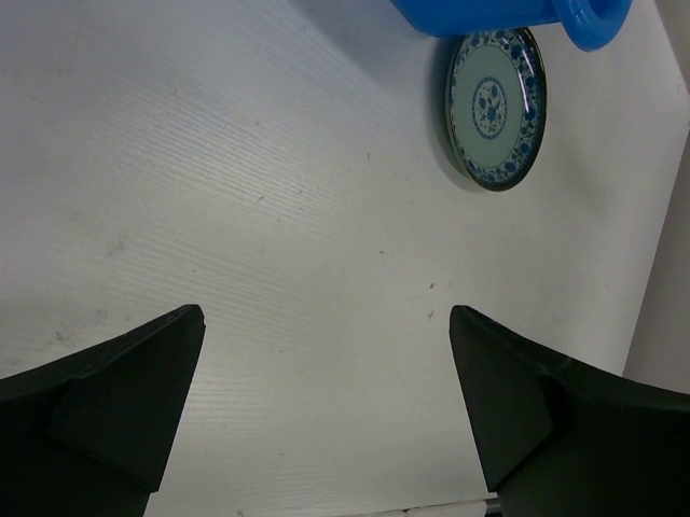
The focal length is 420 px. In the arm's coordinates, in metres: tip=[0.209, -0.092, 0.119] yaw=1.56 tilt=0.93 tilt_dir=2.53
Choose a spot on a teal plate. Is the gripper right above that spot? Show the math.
Teal plate: at (497, 78)
Where the gripper would land: (215, 267)
Gap right in the picture ≈ 0.261 m
Gap up in the picture ≈ 0.142 m
Picture right, in the arm's axes = (cos(yaw), sin(yaw)) = (cos(1.56), sin(1.56)) = (0.011, 1.000)
Picture up, in the arm's axes = (-sin(yaw), cos(yaw)) = (-1.000, 0.011)
Move = gap right * picture right + gap up * picture up = 0.261 * (0.011, 1.000) + 0.142 * (-1.000, 0.011) = (-0.139, 0.263) m
Target = tip + move = (0.209, -0.092) + (-0.139, 0.263) = (0.070, 0.171) m
Distance to move = sqrt((-0.139)^2 + 0.263^2) = 0.297 m
Lined up (within 0.02 m)? 0.297 >= 0.02, so no
